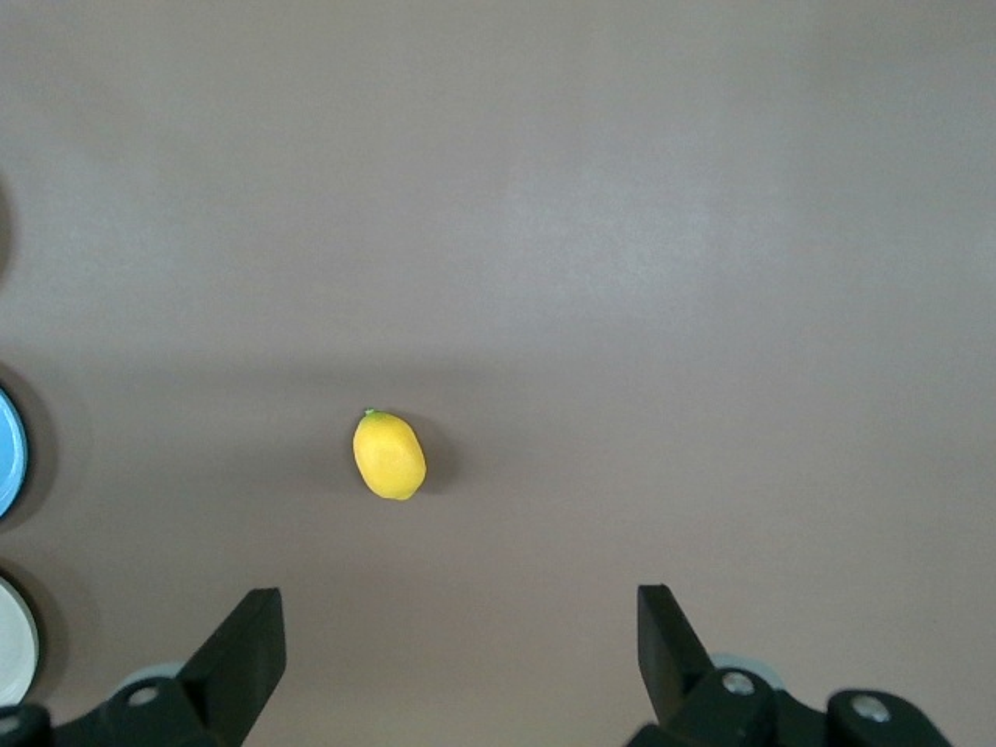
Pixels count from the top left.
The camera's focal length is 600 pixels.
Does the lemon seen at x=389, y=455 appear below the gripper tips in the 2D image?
no
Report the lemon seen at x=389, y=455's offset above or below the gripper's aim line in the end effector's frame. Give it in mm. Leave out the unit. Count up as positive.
-58
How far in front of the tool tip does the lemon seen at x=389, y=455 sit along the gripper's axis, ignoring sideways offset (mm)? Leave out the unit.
385
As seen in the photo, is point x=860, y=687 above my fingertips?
no
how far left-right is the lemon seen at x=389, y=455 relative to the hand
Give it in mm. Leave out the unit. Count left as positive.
88
